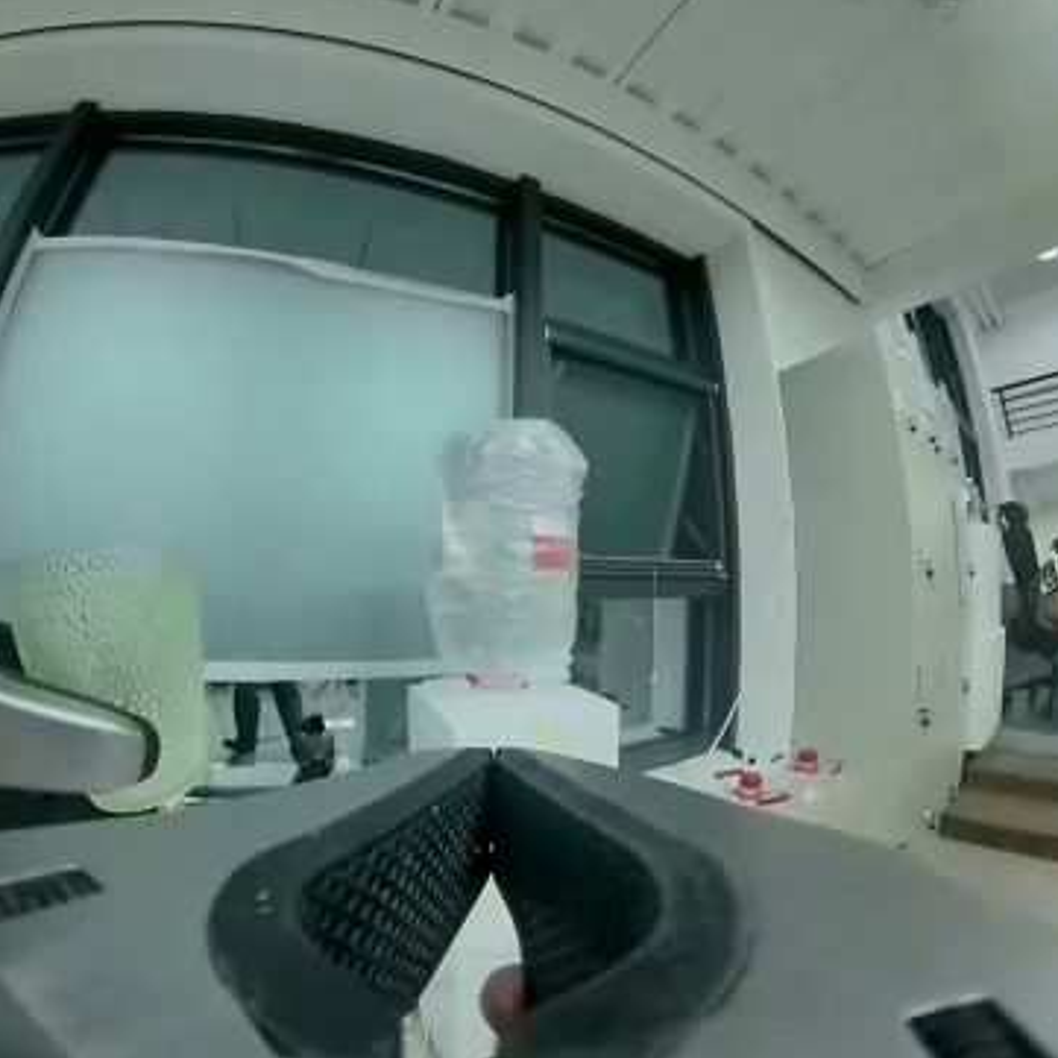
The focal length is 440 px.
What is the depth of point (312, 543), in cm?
119.3
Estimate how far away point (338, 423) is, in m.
1.250
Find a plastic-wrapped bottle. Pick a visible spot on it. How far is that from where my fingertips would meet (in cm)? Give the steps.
Where the fingertips would meet: pixel (464, 732), depth ~ 10.7 cm
Plastic-wrapped bottle: pixel (505, 581), depth ~ 69.7 cm
Forward = object depth - fingertip depth = 69.7 - 10.7 = 59.0 cm
Right of the fingertips ~ 2.9 cm
Down from the fingertips ~ 3.7 cm
Straight-line distance = sqrt(forward**2 + right**2 + down**2) = sqrt(59.0**2 + 2.9**2 + 3.7**2) = 59.2 cm
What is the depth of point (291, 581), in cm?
116.3
